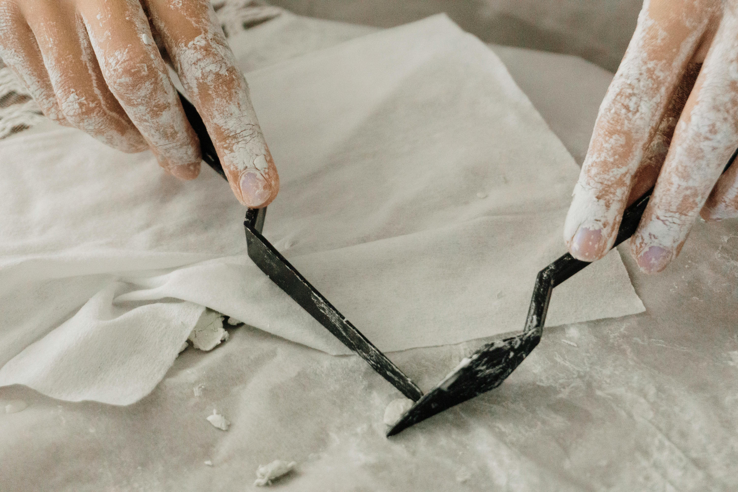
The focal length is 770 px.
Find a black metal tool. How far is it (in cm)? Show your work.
Location: (296, 279)
Edge pixels: (179, 96), (412, 399)
Apparent size = √((412 − 179)² + (399 − 96)²) = 382 px
Actual size ≈ 12.8 cm
Distance = focal length × actual size / apparent size = 770 × 12.8 / 382 = 25.8 cm
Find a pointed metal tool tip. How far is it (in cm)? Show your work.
Location: (471, 378)
Edge pixels: (387, 434), (540, 331)
Apparent size = √((540 − 387)² + (434 − 331)²) = 184 px
Actual size ≈ 5.7 cm
Distance = focal length × actual size / apparent size = 770 × 5.7 / 184 = 23.9 cm
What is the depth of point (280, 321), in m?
0.264
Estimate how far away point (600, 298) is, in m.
0.273
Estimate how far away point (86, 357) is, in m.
0.247
